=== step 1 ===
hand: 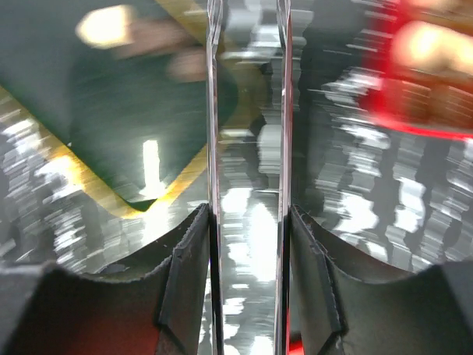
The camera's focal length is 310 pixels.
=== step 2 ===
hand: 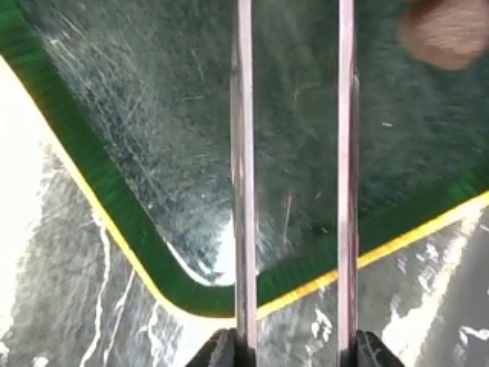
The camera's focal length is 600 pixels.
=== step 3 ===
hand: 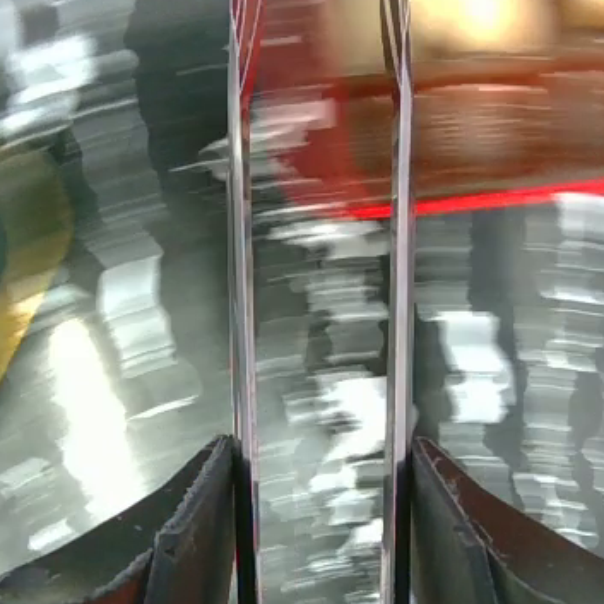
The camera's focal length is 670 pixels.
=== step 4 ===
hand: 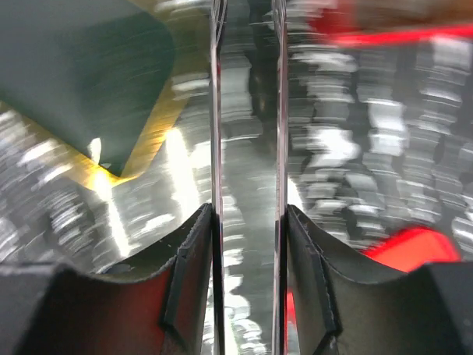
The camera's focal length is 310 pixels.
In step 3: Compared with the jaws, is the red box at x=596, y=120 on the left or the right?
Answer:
Going by the photo, right.
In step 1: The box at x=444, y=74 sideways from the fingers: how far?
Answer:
Around 0.178 metres to the right.
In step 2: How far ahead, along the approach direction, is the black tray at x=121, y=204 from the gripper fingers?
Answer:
0.093 metres.
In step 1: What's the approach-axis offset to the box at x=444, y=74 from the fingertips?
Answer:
The box at x=444, y=74: 0.163 metres.
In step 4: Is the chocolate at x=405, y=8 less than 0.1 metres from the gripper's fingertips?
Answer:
nope
